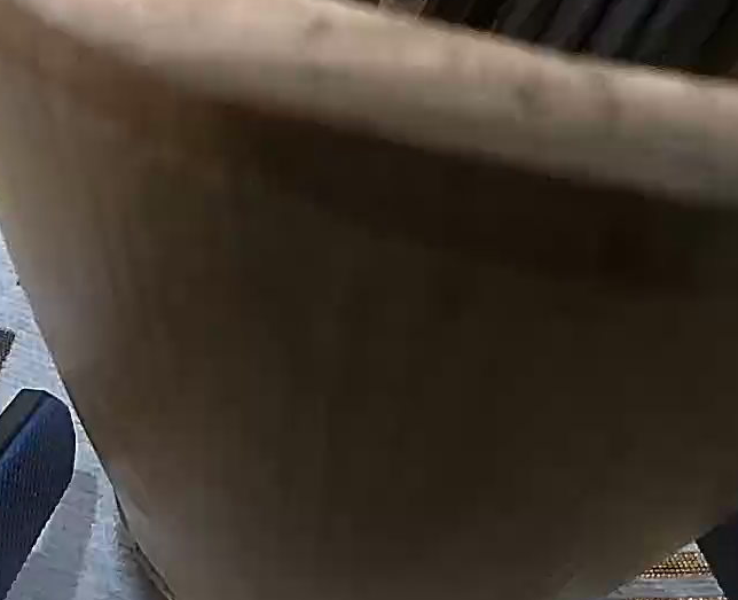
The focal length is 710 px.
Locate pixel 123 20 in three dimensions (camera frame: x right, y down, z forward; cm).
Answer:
(-1.1, -1.2, 2.7)

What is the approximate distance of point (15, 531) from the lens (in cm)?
9.0

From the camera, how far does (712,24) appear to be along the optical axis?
0.203 feet

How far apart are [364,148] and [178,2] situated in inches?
0.41

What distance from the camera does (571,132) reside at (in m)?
0.026

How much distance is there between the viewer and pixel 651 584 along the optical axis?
0.415 feet

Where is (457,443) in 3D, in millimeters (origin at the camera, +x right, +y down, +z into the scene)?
(5, 8, 40)

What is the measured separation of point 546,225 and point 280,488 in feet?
0.102

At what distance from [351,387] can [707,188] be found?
21 millimetres

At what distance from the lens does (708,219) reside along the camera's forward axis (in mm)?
26

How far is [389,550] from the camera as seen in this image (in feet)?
0.176

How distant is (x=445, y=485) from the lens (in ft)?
0.145

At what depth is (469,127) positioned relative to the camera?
26 mm

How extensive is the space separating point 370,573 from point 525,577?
1.4cm

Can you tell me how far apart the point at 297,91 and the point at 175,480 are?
42mm

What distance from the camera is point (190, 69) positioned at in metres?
0.027

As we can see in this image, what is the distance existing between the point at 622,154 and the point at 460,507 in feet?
0.095

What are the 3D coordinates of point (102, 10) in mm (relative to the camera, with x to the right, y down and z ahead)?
(-12, -12, 27)
